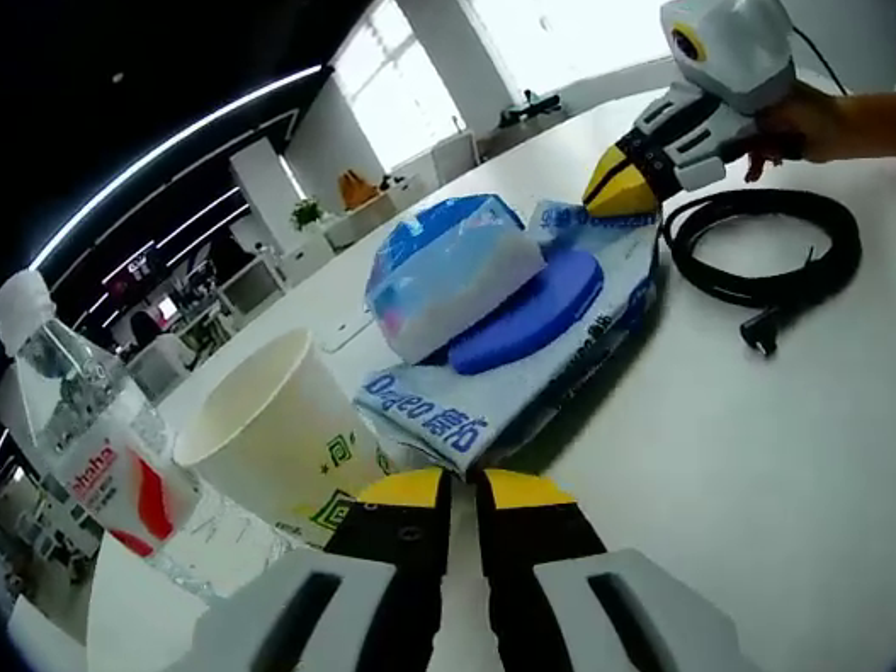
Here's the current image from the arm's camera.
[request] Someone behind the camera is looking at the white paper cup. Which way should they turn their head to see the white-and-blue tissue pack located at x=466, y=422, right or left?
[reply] Right
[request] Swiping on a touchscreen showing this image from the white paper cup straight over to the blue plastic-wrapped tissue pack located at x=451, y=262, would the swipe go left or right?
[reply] Right
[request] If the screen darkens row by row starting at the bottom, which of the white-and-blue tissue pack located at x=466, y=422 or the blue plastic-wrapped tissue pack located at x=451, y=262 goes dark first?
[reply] The white-and-blue tissue pack
